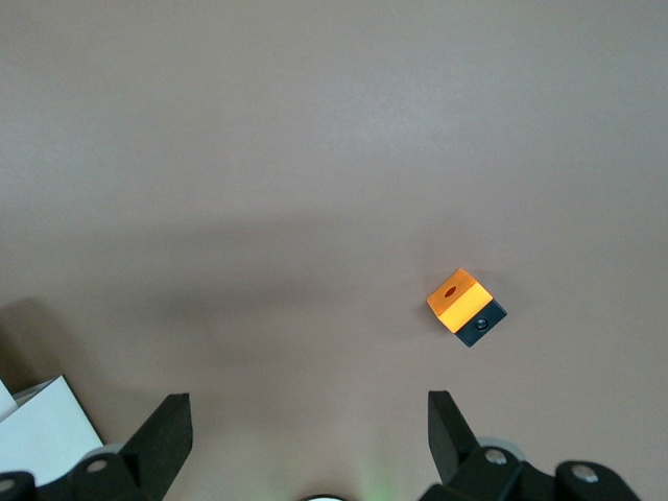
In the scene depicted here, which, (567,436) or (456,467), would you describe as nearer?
(456,467)

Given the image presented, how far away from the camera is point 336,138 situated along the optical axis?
56.1 centimetres

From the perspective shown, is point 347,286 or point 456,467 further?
point 347,286

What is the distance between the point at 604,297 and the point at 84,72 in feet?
2.685

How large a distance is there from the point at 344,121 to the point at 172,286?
1.153 feet

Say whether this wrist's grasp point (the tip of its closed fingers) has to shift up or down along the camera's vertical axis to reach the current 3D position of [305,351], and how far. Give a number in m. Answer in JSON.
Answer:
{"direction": "down", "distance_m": 0.095}

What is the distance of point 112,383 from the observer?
2.112 ft

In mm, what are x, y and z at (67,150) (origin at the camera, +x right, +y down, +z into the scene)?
(-380, -143, 565)

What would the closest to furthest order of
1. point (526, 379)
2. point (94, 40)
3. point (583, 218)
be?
point (94, 40), point (583, 218), point (526, 379)

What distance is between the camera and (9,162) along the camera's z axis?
568 millimetres

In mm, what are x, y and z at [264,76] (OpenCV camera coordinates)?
(-97, -237, 542)

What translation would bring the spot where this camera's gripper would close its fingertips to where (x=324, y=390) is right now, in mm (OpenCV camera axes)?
(-9, 163, 484)

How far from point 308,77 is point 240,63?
93 mm

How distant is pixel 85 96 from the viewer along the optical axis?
1.799 feet

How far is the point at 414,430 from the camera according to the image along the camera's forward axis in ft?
2.181

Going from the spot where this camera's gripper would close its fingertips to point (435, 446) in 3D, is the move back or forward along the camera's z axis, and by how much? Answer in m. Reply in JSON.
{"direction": "back", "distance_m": 0.026}

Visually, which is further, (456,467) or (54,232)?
(54,232)

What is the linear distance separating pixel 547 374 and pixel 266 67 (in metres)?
0.627

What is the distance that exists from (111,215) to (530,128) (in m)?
0.611

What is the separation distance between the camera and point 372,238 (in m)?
0.592

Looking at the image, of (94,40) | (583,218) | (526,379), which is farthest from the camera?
(526,379)

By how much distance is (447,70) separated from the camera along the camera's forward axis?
0.541 meters

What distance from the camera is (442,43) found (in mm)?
533

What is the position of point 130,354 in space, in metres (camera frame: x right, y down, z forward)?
(-0.324, 0.161, 0.632)

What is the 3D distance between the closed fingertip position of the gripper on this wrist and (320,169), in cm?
44.3

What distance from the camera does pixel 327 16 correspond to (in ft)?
1.721

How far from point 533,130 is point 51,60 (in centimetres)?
66.4
